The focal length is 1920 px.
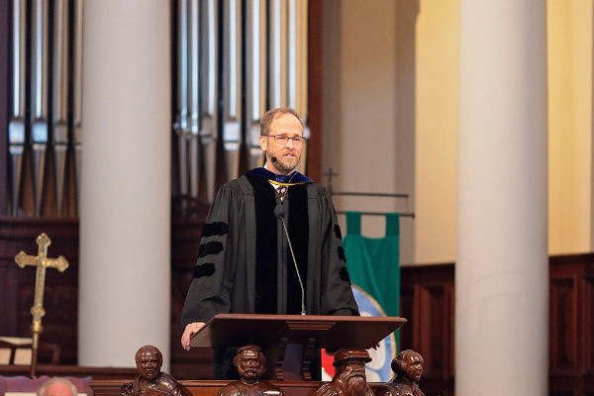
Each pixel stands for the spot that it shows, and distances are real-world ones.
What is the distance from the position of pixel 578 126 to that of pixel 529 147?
8.14 ft

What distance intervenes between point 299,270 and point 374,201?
33.6ft

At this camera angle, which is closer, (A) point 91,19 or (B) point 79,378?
(B) point 79,378

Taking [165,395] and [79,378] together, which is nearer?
[165,395]

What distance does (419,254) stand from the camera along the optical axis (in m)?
17.7

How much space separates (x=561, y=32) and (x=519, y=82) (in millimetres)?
2937

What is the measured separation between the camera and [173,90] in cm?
1655

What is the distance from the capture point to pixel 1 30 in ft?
53.6

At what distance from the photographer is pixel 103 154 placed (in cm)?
1412

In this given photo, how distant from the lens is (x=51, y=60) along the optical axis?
54.0 feet

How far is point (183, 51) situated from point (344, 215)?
257cm

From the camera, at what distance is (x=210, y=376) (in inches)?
605

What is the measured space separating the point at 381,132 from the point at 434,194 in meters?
1.17

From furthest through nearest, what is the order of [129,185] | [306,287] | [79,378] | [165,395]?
[129,185]
[79,378]
[306,287]
[165,395]

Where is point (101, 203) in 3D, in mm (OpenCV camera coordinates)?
(-1425, 40, 14008)

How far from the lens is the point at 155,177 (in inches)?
560

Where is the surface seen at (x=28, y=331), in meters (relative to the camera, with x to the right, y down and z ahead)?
(-2.15, 1.07, 15.38)

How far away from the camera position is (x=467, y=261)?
13109 mm

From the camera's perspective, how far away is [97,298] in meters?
13.8

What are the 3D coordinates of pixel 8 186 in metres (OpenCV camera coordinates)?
(-2.40, -0.09, 15.96)

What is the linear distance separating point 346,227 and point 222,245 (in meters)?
8.35

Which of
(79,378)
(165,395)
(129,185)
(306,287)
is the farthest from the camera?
(129,185)
